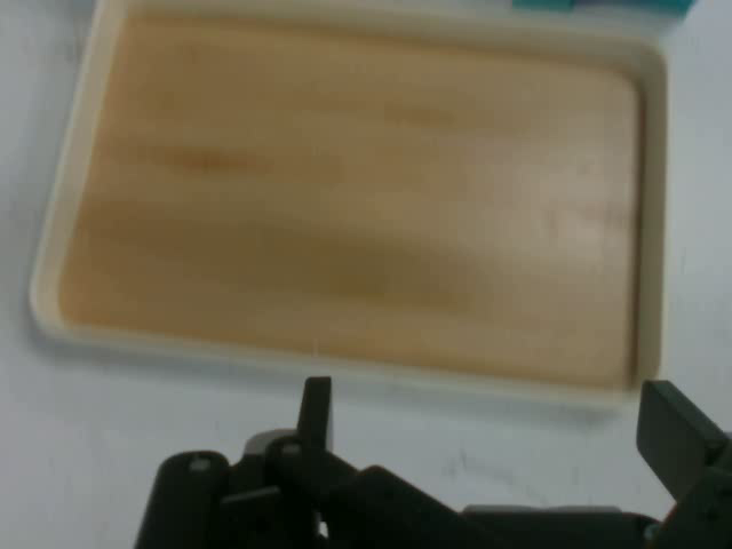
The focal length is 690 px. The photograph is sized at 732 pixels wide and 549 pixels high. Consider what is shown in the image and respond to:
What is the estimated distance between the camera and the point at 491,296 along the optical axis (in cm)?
34.6

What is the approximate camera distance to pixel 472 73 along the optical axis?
37.5cm

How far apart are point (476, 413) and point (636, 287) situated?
0.103 metres

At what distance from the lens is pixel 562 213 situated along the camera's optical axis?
35.7 centimetres

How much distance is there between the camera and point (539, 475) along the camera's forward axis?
0.327 m

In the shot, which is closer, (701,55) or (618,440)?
(618,440)

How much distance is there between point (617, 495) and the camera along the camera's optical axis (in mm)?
325

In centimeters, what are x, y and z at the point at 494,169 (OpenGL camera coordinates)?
(6.7, 5.4, -36.2)

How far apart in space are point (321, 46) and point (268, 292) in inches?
5.47

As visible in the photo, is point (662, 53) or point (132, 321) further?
point (662, 53)

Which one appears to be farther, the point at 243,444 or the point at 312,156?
the point at 312,156

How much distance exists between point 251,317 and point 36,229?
4.71 inches

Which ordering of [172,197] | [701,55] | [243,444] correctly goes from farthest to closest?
1. [701,55]
2. [172,197]
3. [243,444]

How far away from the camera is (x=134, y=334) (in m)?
0.338

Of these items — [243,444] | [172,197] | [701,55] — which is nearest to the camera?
[243,444]

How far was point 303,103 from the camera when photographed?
1.211ft

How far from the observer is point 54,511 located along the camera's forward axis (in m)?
0.320

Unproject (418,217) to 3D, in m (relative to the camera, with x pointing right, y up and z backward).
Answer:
(0.026, 0.029, -0.355)

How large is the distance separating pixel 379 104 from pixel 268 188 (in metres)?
0.075

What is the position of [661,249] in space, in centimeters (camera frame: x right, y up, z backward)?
(14.8, 1.2, -35.1)

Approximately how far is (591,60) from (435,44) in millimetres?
85

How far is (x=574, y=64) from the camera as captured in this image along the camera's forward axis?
0.378 m

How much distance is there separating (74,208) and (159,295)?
0.209 ft
